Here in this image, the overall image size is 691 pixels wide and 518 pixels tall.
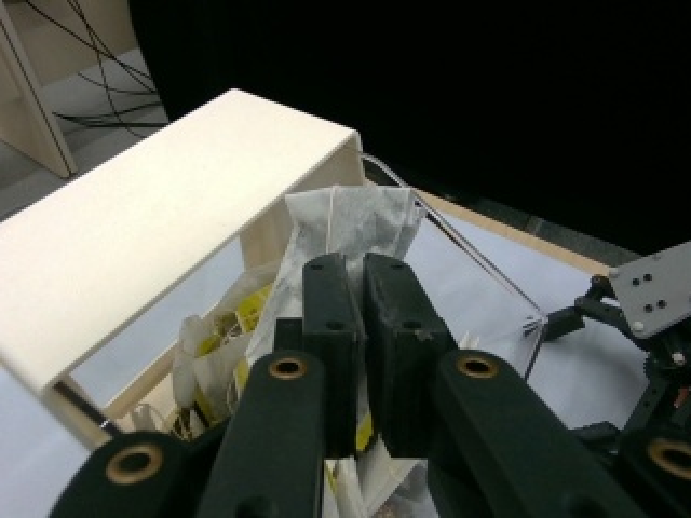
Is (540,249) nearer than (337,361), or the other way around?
(337,361)

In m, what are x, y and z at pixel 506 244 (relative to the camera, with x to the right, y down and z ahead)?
(0.169, -0.015, 0.506)

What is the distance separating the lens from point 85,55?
1466mm

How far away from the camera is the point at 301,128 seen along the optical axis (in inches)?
7.28

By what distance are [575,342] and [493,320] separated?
70 millimetres

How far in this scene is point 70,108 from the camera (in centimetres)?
185.9

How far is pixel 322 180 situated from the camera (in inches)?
7.88

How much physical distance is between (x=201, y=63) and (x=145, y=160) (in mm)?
1408

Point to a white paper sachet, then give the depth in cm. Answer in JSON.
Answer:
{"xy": [348, 221], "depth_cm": 13.0}

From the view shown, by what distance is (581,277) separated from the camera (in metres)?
0.480

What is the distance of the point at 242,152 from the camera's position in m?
0.173

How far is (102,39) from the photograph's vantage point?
57.29 inches

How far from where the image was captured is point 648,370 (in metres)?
0.334

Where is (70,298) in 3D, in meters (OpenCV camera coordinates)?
(-0.075, 0.011, 0.123)

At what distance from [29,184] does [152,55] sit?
0.648 m

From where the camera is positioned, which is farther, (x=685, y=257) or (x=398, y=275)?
(x=685, y=257)

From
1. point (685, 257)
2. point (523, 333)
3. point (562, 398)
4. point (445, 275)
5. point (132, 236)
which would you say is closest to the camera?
point (132, 236)

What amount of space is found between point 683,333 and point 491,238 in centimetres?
22.9
